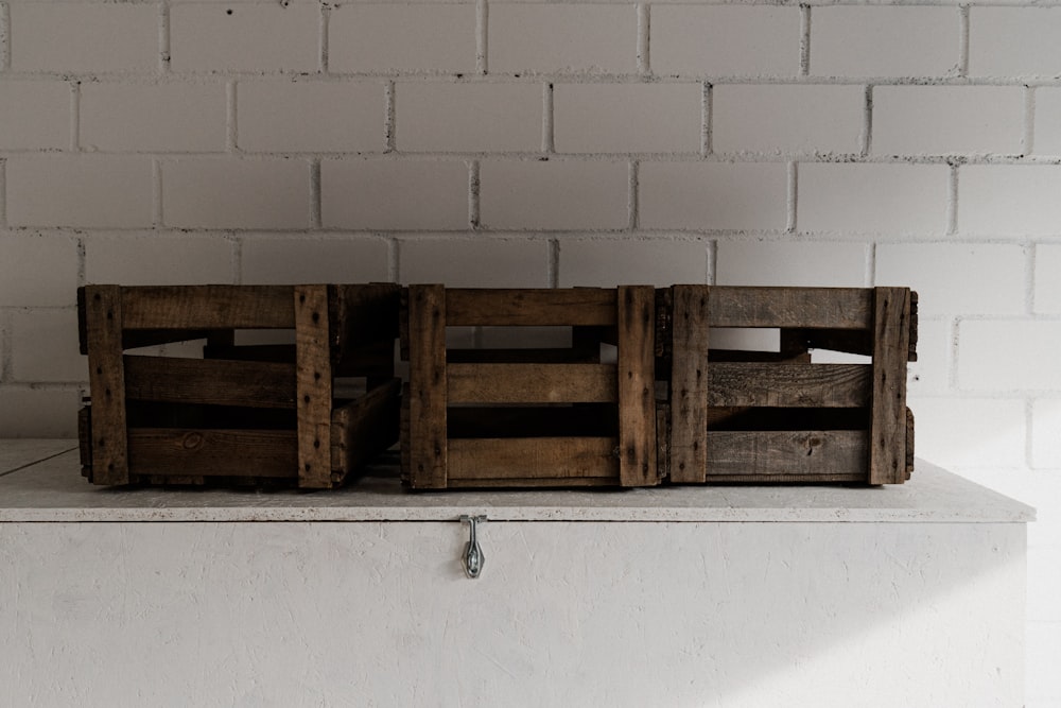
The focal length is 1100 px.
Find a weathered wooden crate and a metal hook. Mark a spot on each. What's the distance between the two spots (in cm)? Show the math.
Weathered wooden crate: pixel (238, 383), depth ≈ 146.2 cm
Metal hook: pixel (473, 548), depth ≈ 139.3 cm
Offset across the image ≈ 37.8 cm
Depth offset = 146.2 - 139.3 = 6.9 cm
Straight-line distance = √(offset across the image² + depth offset²) = √(37.8² + 6.9²) = 38.4 cm
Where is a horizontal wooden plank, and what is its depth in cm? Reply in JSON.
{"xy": [207, 307], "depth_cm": 144.4}
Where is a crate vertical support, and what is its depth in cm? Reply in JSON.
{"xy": [313, 387], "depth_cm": 144.0}
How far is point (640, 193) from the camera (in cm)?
191.0
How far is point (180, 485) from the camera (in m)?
1.50
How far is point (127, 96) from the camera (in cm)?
189.4
